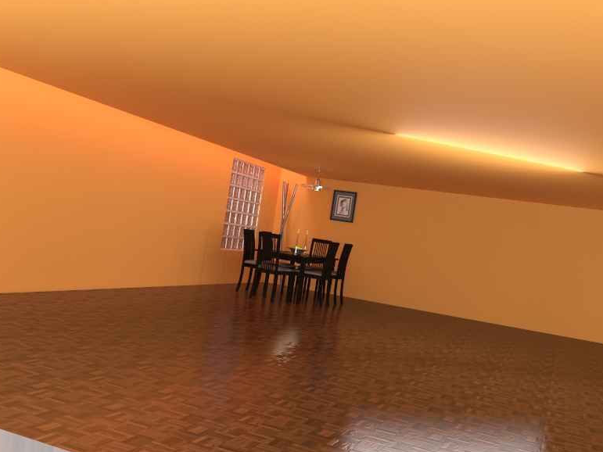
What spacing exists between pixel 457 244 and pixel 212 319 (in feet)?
16.0

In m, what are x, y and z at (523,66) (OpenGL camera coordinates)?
(0.95, 0.68, -3.02)

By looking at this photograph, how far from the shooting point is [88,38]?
3.62m

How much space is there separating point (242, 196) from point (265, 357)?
5.27 m

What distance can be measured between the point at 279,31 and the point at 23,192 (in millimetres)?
3630

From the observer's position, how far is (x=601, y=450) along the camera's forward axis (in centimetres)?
354

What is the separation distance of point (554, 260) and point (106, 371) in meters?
7.26

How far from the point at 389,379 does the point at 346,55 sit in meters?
2.25

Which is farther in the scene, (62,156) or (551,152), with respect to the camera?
(62,156)

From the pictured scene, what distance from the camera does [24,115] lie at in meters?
5.69

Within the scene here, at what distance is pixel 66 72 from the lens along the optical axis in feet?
15.4

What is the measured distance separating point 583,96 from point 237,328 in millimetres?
3331

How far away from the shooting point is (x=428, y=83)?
3557mm

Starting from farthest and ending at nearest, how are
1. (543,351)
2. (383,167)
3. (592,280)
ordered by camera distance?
(592,280) > (383,167) > (543,351)

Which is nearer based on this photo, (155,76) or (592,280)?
(155,76)

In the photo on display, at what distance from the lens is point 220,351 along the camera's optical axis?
4623 millimetres

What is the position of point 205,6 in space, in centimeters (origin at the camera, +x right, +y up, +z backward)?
(-39, 88, -279)

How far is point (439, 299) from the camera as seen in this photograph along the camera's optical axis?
988cm

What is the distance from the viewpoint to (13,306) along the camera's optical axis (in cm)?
516

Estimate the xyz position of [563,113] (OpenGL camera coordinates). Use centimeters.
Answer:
(142, 61, -382)

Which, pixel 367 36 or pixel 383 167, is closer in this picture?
pixel 367 36

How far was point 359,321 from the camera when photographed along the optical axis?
7.48 meters

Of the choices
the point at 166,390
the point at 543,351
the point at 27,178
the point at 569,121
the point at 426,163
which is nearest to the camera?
the point at 166,390
